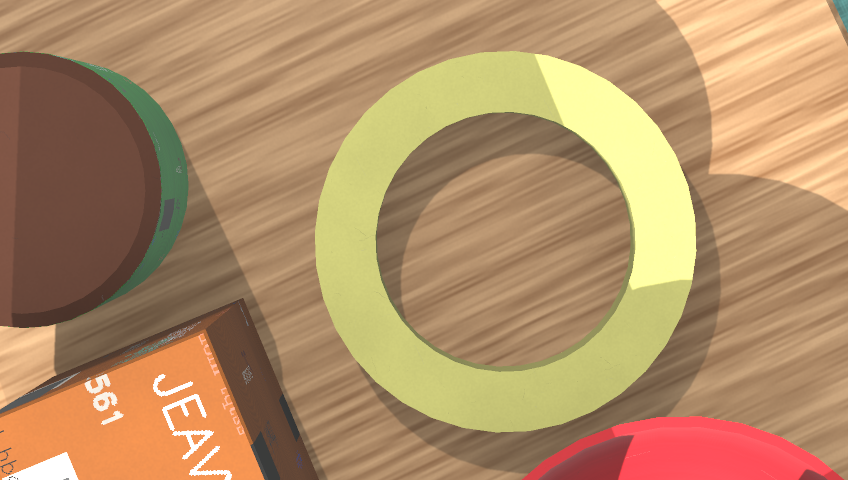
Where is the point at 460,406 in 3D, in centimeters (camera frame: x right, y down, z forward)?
(1.1, 4.9, 99.2)

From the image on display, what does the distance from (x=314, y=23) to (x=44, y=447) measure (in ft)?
0.707

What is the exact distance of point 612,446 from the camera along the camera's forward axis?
0.978 m

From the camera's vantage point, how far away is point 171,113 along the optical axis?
3.325 ft

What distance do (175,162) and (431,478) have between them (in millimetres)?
129

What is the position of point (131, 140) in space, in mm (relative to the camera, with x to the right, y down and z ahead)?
(-78, -27, 904)

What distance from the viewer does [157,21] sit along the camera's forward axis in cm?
101.3

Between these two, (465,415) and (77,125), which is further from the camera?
(465,415)

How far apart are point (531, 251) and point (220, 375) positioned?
194 mm

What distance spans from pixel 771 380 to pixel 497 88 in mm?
122

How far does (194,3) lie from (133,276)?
0.125 meters

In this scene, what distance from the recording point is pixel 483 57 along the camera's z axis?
989mm

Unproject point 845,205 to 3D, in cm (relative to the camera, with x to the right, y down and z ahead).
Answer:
(12.6, -1.0, 101.4)

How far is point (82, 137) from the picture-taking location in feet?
2.965

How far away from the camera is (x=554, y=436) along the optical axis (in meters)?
1.016

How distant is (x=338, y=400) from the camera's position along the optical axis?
1.016 metres

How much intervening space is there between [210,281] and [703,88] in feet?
0.519

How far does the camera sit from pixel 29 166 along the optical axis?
2.966 feet

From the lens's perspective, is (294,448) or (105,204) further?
(294,448)

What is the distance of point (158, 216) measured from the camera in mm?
908
